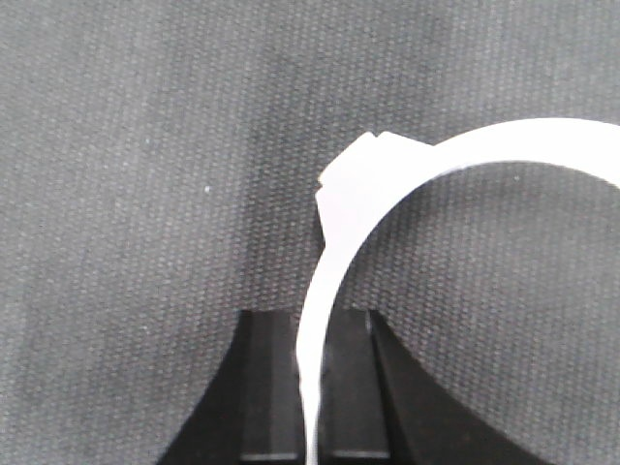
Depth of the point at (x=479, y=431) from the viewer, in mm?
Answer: roughly 71 mm
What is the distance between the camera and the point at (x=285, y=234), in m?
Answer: roughly 0.132 m
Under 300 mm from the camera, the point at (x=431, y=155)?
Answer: yes
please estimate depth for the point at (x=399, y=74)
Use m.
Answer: roughly 0.134 m
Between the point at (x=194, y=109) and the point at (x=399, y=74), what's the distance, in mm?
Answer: roughly 58 mm
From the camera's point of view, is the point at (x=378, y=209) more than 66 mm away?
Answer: yes
